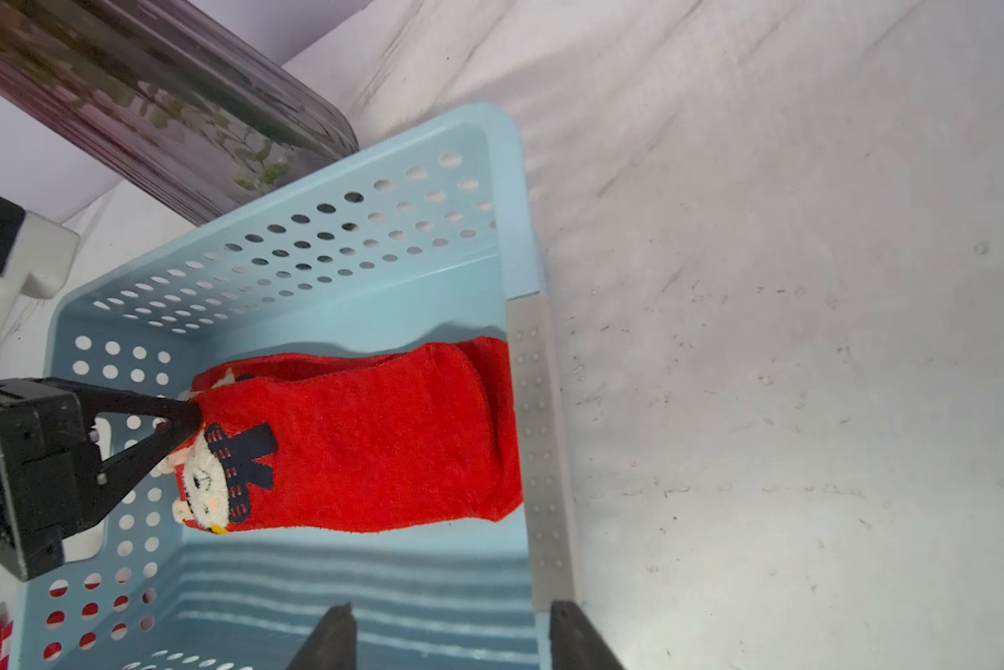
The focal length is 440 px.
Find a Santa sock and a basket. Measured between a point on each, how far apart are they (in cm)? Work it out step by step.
Santa sock: at (375, 443), depth ≈ 22.9 cm
Basket: at (384, 257), depth ≈ 22.9 cm
Offset across the image ≈ 9.1 cm
Depth offset = 22.9 − 22.9 = 0.0 cm
Total distance = √(offset across the image² + depth offset²) = √(9.1² + 0.0²) = 9.1 cm
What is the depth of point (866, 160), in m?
0.165
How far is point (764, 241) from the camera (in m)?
0.176
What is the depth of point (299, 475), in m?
0.244
